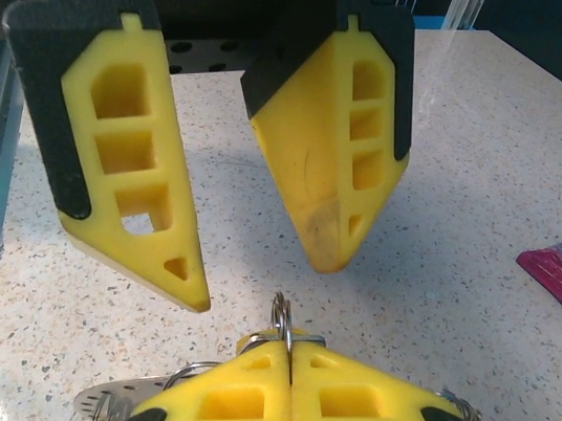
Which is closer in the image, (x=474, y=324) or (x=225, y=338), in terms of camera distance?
(x=225, y=338)

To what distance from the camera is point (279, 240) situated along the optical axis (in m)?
0.312

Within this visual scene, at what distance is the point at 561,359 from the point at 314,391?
28.1 cm

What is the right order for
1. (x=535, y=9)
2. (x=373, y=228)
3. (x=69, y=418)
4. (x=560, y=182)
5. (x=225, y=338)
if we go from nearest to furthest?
(x=69, y=418) → (x=225, y=338) → (x=373, y=228) → (x=560, y=182) → (x=535, y=9)

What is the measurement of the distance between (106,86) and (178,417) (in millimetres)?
61

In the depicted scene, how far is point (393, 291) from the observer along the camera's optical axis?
29.2 centimetres

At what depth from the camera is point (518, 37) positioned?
665mm

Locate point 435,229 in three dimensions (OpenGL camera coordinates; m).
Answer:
(0.129, -0.016, -0.342)

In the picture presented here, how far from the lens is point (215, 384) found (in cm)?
7.1

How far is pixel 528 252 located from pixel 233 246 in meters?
0.233

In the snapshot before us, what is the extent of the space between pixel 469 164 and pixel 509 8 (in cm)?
43.4

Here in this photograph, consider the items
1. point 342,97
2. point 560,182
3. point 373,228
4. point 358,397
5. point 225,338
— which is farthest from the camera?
point 560,182

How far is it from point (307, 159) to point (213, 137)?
286 mm

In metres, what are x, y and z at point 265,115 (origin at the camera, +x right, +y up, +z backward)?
(-0.005, 0.032, -0.138)

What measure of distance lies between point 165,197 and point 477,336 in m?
0.260

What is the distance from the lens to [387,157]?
112mm

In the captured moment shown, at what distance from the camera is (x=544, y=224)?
366 millimetres

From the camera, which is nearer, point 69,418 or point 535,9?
point 69,418

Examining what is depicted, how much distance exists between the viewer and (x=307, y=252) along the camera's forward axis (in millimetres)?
126

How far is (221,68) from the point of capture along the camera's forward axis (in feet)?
0.472

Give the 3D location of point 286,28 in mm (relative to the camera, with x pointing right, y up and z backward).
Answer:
(2, 53, -119)

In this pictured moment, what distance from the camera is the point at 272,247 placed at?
0.306 meters

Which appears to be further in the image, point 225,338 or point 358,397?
point 225,338
